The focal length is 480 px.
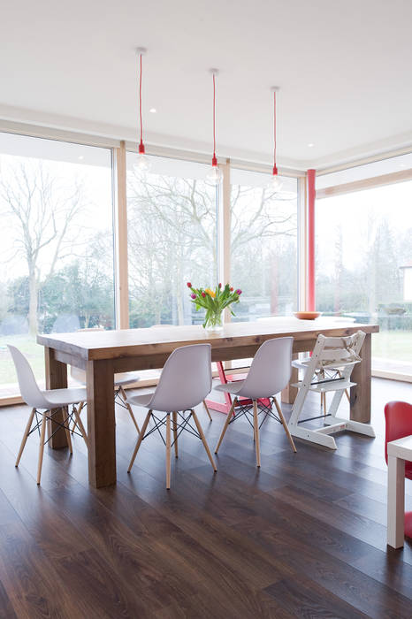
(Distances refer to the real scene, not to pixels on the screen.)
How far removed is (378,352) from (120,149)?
400 centimetres

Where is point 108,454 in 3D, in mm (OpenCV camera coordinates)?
(-570, 844, 2801)

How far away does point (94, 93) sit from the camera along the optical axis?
421cm

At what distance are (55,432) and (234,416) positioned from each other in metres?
1.62

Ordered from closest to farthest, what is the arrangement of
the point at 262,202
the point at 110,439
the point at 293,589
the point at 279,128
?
1. the point at 293,589
2. the point at 110,439
3. the point at 279,128
4. the point at 262,202

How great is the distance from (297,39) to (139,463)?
10.1 feet

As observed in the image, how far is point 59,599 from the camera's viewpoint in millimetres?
1762

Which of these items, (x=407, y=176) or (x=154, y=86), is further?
(x=407, y=176)

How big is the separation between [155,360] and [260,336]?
2.67 ft

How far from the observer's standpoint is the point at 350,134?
5508 mm

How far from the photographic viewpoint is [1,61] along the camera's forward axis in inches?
142

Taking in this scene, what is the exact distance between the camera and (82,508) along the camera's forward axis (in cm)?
249

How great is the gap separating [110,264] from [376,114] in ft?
10.5

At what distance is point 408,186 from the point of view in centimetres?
582

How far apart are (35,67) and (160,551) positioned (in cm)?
353

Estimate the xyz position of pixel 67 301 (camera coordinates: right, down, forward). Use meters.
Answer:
(-1.47, -0.09, 5.09)

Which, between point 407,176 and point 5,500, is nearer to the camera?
point 5,500

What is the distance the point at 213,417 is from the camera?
423cm

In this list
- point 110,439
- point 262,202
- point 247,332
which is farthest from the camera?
point 262,202

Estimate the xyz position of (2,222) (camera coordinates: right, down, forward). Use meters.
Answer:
(-2.00, -0.86, 4.72)

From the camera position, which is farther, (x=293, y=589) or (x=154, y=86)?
(x=154, y=86)

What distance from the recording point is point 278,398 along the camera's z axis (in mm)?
4918

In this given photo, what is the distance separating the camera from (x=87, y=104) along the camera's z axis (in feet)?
14.7
